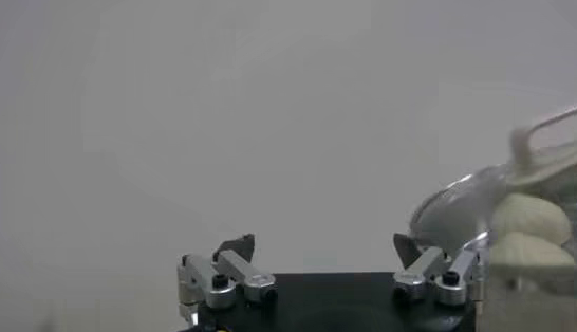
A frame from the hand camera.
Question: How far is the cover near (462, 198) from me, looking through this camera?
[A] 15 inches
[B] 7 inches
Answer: A

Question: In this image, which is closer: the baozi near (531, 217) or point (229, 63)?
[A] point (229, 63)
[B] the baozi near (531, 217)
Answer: B

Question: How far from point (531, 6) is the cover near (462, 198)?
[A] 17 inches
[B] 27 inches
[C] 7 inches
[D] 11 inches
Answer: A

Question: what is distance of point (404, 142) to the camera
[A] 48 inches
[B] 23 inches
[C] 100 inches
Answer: B

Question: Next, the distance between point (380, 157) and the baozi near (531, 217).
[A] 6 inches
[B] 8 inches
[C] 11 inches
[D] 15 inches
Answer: C

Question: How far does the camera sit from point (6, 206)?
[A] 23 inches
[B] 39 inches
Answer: A

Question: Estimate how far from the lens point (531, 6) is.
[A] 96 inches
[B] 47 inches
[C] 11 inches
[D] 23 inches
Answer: D

